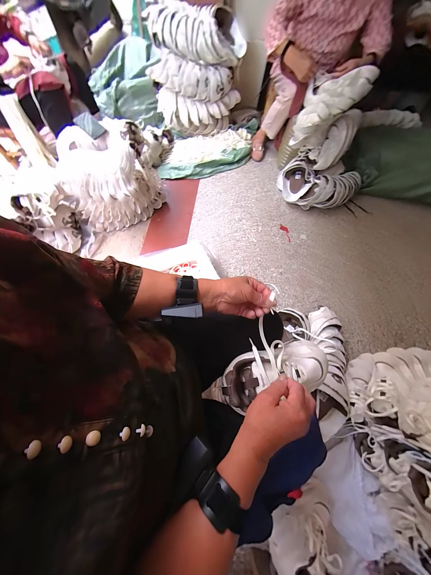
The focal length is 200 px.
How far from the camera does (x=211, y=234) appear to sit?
1.099 meters

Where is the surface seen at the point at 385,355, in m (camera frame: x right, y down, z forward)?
(0.551, 0.221, 0.658)

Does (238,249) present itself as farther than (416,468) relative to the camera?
Yes

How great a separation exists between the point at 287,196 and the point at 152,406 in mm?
1279

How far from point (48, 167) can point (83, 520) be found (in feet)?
5.669

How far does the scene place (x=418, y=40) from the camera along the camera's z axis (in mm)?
1315

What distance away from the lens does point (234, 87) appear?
46.32 inches

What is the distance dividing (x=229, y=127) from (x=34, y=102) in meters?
1.068

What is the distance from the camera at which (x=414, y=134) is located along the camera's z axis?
51.42 inches

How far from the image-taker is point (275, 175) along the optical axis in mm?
1312

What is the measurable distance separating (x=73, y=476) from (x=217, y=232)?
1.053 metres

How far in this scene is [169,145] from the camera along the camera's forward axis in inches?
51.43

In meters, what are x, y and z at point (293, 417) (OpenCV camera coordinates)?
(0.099, 0.165, 0.259)

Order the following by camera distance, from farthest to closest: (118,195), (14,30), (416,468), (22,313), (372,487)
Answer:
1. (14,30)
2. (118,195)
3. (372,487)
4. (416,468)
5. (22,313)

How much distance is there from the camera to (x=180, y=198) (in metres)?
1.182

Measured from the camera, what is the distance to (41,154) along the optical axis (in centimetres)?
120.8

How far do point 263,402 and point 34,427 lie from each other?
24.2cm

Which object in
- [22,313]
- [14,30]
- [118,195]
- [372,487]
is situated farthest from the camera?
[14,30]

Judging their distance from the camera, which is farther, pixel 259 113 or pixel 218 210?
pixel 259 113

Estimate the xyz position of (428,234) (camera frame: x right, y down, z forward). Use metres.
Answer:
(1.189, -0.296, 1.135)

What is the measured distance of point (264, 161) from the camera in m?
1.342

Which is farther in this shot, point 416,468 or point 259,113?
point 259,113

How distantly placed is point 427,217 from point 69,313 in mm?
1721
